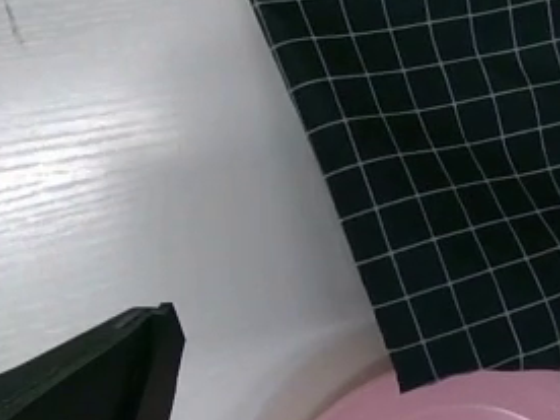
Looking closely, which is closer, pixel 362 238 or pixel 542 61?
pixel 362 238

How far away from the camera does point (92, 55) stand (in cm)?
30.8

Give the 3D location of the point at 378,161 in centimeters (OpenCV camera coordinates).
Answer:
(3.7, -1.8, 29.3)

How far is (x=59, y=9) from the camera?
30.5cm

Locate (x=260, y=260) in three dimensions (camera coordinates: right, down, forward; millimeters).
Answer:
(-7, 20, 321)

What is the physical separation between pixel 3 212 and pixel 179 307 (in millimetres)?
73

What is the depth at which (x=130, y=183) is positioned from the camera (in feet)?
1.03

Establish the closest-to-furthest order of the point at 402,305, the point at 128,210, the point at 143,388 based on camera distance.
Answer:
the point at 143,388, the point at 402,305, the point at 128,210

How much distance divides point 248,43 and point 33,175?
0.307 ft

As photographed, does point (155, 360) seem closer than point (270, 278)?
Yes

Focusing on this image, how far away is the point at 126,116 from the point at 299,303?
3.85 inches

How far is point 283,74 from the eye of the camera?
30.0cm

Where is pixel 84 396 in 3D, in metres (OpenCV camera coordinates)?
(-0.028, 0.027, 0.119)

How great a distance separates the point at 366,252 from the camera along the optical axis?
0.950 ft

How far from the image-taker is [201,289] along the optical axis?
32.0cm

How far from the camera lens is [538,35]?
0.32 m

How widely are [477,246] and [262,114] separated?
3.83 inches

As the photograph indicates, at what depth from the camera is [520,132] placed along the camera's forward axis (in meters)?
0.32

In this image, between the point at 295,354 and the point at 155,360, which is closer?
the point at 155,360

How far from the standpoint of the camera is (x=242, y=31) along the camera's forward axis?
0.31m

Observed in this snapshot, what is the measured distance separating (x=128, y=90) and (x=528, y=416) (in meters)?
0.21

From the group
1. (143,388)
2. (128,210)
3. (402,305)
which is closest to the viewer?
(143,388)

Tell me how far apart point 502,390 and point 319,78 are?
0.15 metres
